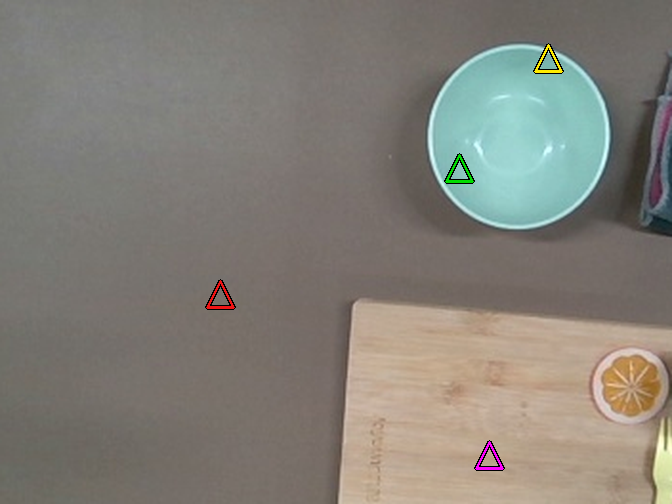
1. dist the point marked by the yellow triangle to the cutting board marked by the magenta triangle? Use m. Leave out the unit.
0.287
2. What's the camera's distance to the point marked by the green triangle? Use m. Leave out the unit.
0.518
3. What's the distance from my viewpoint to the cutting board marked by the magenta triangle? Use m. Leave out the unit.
0.540
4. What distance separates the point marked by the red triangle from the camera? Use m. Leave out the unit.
0.577
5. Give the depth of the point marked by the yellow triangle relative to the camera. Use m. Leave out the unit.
0.479
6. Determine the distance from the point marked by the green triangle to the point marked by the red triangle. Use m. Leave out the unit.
0.205
